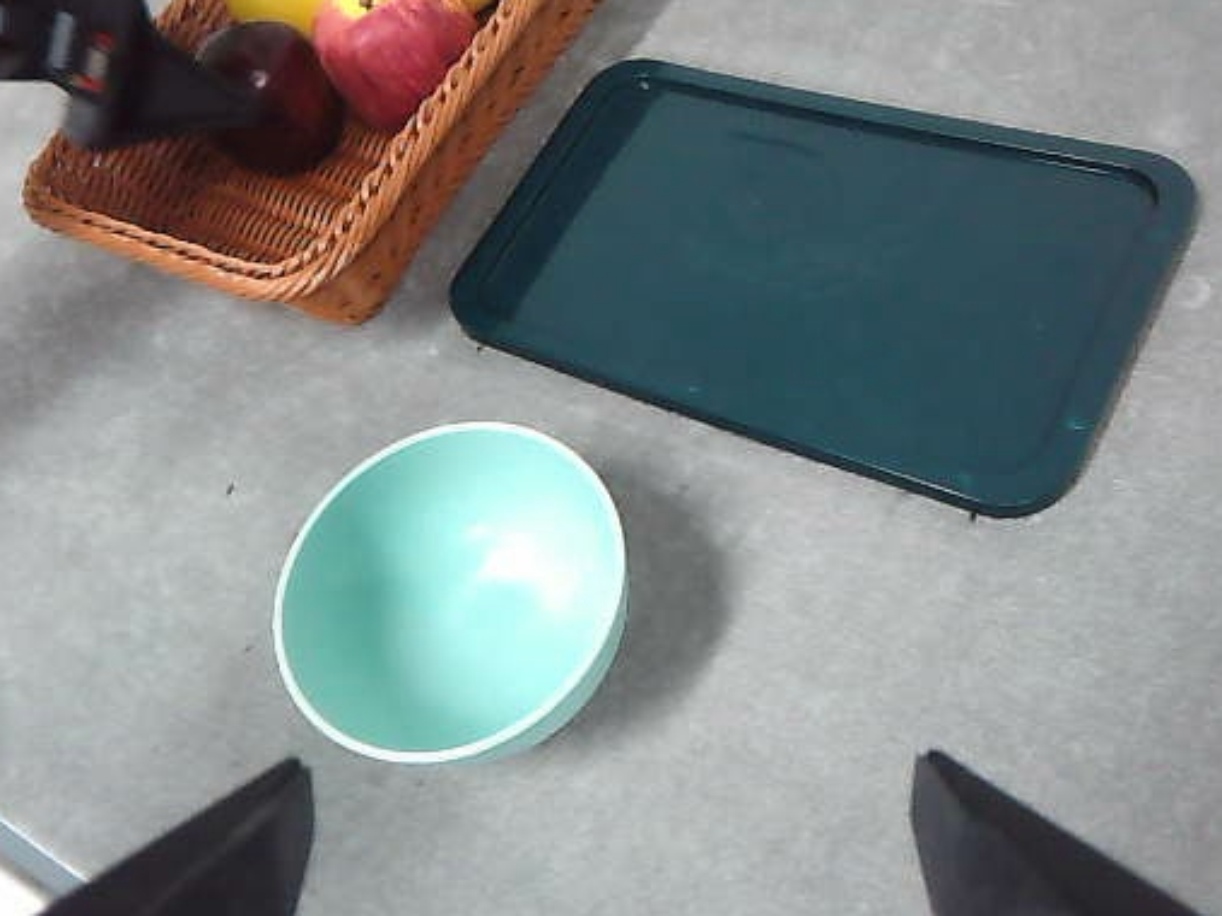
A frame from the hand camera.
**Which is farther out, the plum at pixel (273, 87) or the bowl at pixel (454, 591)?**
The plum is the more distant one.

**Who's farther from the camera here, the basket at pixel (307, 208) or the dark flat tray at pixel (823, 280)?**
The basket is the farther one.

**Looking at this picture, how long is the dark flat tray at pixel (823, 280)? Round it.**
Roughly 11 in.

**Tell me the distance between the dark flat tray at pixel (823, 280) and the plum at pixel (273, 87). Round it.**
They're about 10 in apart.

